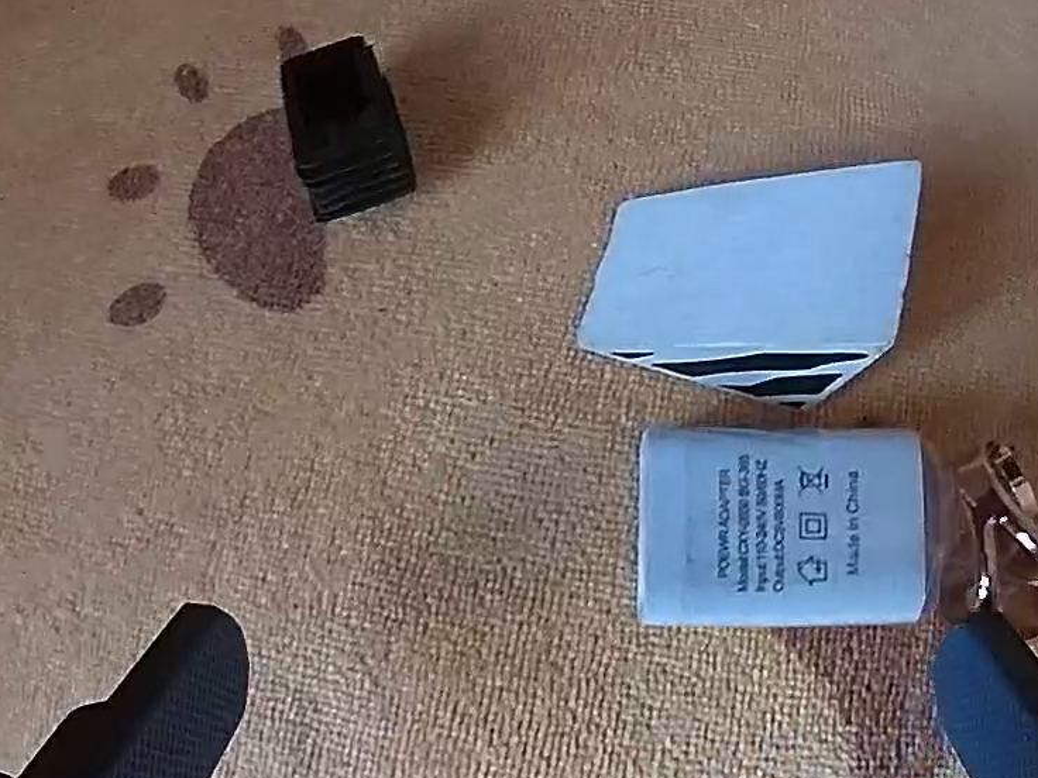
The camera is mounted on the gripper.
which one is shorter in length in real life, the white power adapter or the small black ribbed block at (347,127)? the small black ribbed block
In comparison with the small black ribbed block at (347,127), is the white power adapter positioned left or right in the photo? right
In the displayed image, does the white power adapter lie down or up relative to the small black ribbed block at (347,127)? down
